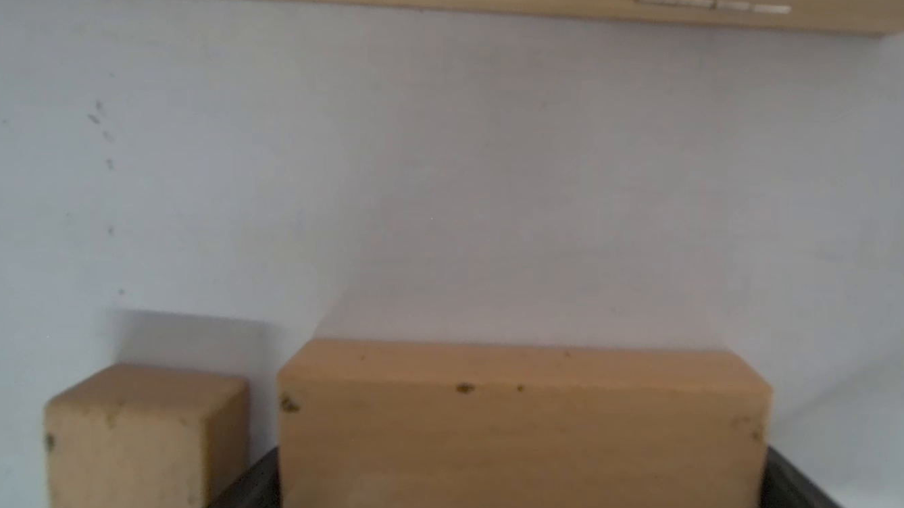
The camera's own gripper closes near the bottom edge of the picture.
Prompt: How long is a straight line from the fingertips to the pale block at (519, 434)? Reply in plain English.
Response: Straight-line range from the fingertips to the pale block at (519, 434): 0.9in.

